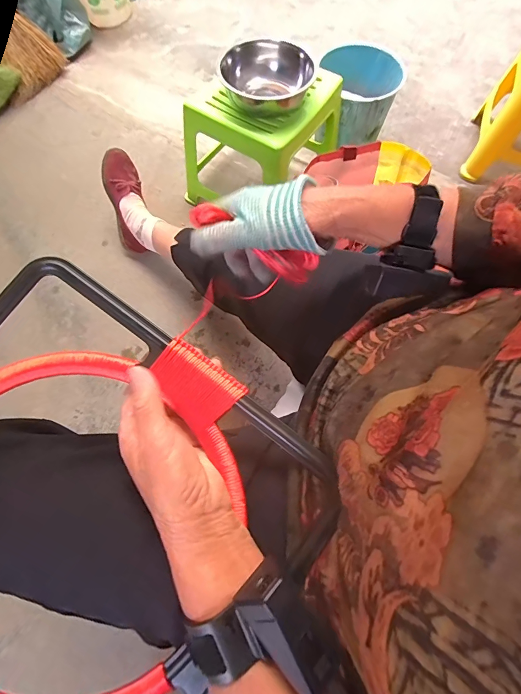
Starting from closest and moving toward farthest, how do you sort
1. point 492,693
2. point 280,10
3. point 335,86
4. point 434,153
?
1. point 492,693
2. point 335,86
3. point 434,153
4. point 280,10

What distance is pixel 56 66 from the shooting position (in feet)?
3.787

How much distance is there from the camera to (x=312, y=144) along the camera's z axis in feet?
3.350

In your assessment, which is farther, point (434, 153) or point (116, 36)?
point (116, 36)

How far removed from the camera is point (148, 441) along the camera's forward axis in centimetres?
25.8

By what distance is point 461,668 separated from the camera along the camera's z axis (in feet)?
0.464

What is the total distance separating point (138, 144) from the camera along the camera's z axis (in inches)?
42.76

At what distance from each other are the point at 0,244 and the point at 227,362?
68.4 cm

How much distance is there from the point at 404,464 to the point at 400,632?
0.072 m

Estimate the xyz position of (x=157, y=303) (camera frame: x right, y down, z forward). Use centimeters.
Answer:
(-25.9, -11.2, 90.9)

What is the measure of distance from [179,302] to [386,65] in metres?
0.817

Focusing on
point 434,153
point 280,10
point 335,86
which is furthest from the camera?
point 280,10

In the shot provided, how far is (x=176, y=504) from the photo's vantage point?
9.68 inches

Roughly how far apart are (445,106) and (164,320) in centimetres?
106.8

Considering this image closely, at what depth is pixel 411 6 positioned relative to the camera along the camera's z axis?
3.969ft

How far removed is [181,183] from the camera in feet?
3.344

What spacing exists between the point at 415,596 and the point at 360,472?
87 millimetres

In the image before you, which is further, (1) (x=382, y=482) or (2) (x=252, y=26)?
(2) (x=252, y=26)

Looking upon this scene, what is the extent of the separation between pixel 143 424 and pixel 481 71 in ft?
4.903

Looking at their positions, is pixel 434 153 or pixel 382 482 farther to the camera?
pixel 434 153

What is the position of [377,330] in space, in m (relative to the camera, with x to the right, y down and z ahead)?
(0.100, -0.015, 0.312)

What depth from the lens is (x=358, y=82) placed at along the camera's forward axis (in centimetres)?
98.6

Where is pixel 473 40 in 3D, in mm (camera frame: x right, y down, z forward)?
(722, -1039, 1188)
